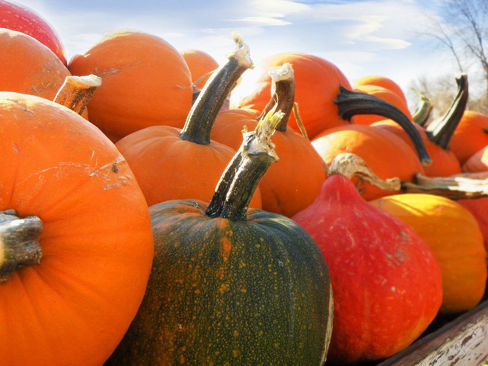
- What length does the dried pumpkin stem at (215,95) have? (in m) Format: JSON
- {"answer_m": 0.159}
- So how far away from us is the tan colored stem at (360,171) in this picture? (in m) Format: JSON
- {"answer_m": 1.099}
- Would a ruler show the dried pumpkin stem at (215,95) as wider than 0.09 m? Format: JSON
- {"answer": false}
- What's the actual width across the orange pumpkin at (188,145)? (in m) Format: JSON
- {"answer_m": 0.260}
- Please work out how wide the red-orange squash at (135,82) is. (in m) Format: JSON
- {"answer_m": 0.204}
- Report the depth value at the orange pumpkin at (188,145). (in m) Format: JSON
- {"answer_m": 0.986}
